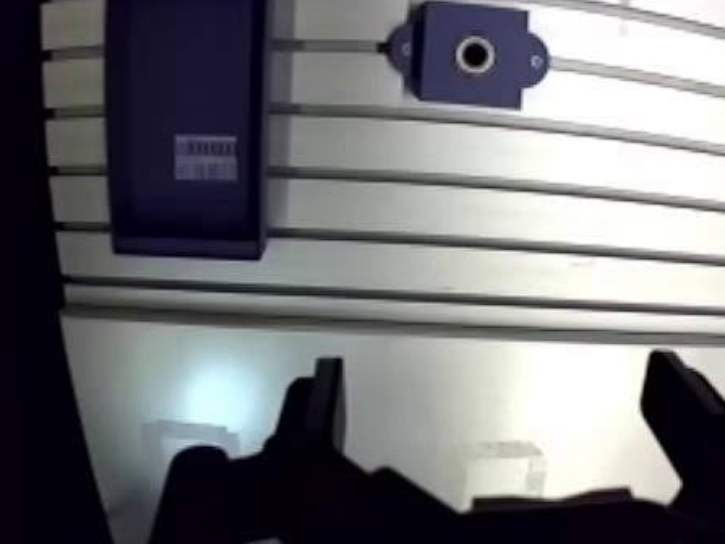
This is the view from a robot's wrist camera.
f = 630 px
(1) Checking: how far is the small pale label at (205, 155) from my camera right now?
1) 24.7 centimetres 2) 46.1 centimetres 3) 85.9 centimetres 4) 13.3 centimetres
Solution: 2
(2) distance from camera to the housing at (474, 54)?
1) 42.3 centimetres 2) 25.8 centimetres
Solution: 1
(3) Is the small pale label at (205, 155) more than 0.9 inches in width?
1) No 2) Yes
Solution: 2
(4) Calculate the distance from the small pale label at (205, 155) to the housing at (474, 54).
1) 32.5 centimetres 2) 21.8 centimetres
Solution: 2
